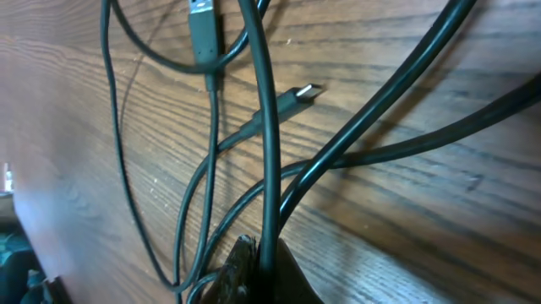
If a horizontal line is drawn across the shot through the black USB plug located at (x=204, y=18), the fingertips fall below it.
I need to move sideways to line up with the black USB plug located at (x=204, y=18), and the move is 3.1 centimeters left.
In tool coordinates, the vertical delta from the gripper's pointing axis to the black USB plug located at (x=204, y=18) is 7.5 centimeters up.
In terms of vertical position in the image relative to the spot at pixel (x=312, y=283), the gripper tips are further up.
